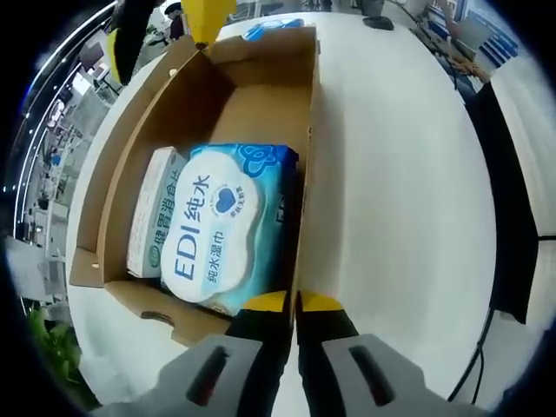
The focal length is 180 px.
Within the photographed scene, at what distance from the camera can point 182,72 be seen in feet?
0.453

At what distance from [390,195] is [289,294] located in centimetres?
13.4

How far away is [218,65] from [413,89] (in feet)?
0.951

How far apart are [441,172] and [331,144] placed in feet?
0.452

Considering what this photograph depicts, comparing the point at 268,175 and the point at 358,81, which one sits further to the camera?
the point at 358,81

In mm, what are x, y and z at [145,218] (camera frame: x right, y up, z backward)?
(-120, -6, -119)

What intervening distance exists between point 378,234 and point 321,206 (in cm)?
6.0

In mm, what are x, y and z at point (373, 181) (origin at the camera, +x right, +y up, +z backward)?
(84, 30, -166)

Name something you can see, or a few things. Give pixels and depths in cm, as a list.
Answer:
- table (391, 174): 16.5 cm

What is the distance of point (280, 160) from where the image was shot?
0.420 feet

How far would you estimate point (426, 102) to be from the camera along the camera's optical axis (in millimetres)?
178

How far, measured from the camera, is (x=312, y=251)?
0.160 metres

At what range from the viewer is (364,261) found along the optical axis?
15.1 centimetres

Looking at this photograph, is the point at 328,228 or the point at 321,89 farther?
the point at 321,89

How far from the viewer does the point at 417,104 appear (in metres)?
0.179

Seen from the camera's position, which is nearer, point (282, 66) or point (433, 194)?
point (433, 194)

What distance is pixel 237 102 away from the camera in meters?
0.216

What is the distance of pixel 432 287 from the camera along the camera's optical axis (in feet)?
0.427
